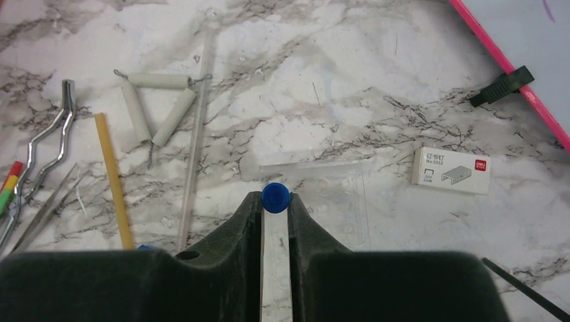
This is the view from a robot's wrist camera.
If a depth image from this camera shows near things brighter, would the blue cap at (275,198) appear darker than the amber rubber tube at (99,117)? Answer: No.
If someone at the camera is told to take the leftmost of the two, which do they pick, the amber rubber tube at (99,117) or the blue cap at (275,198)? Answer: The amber rubber tube.
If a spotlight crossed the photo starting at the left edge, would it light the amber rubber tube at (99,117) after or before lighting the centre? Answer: Before.
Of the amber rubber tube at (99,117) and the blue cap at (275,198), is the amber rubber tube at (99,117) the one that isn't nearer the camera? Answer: Yes.
